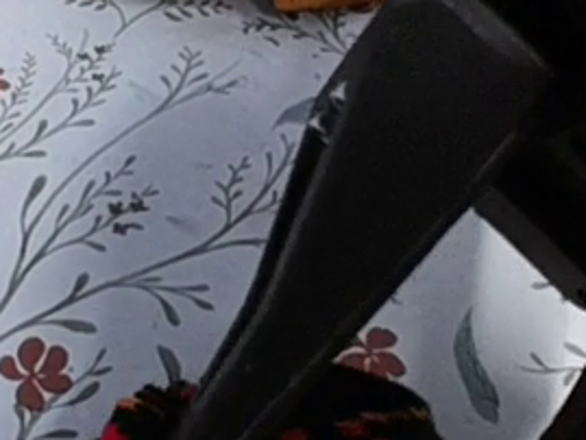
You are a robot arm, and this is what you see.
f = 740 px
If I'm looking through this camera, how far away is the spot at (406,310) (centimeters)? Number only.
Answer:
18.0
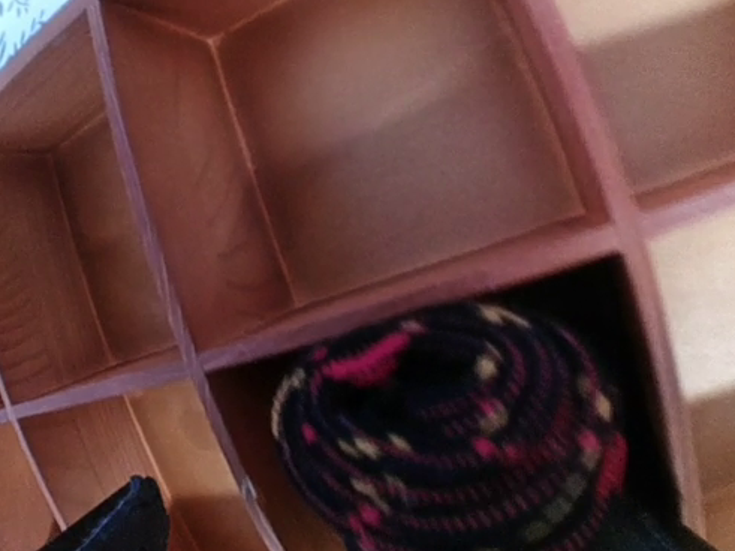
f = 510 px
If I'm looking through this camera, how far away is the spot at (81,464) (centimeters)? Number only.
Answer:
14.2
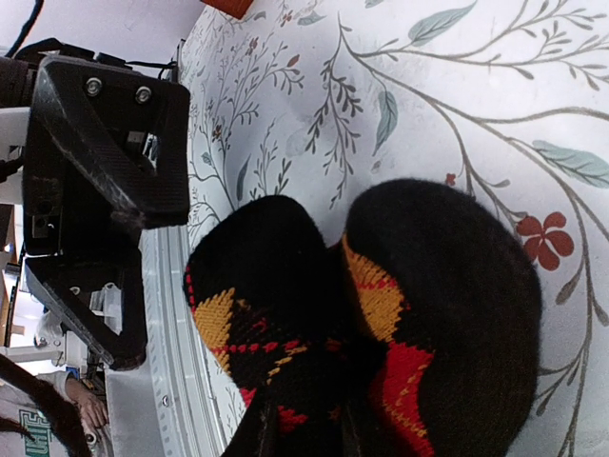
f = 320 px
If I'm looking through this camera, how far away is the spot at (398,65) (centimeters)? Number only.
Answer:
11.4
